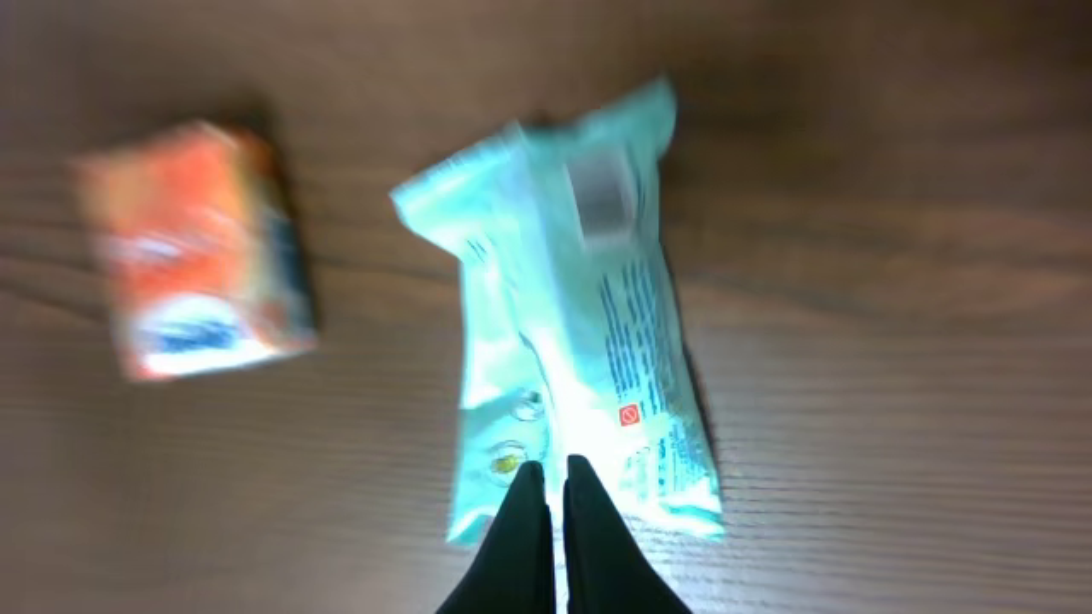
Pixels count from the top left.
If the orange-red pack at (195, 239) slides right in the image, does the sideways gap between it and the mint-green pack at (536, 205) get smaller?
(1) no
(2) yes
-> 2
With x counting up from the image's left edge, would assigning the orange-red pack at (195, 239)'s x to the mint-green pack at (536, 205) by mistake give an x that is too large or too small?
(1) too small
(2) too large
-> 1
